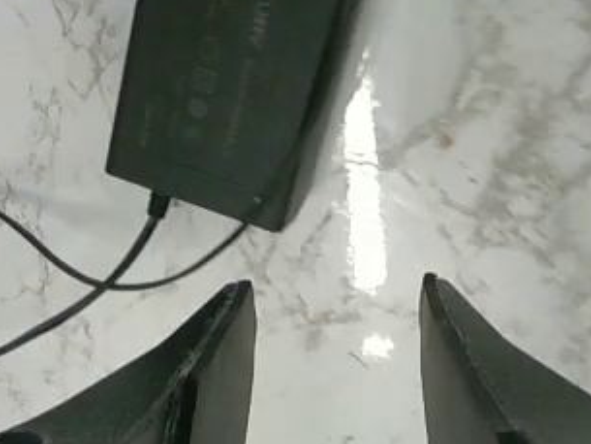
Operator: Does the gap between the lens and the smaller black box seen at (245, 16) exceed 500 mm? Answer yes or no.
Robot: No.
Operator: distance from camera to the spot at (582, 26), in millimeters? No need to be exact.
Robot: That's 218 mm.
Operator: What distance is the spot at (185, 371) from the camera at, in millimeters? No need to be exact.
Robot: Looks like 98 mm.
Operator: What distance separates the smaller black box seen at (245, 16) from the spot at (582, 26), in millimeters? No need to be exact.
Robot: About 99 mm apart.
